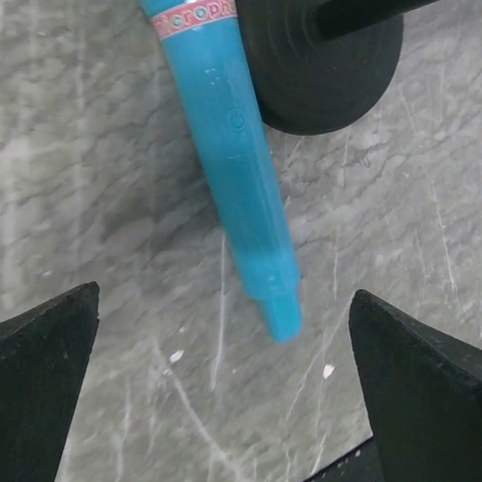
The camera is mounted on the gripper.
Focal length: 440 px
Gripper aimed at the short black stand @ (322, 45), within 29 mm? Answer: Nope
gripper pushed 70 mm where it points... still short of the short black stand @ (322, 45)? Answer: Yep
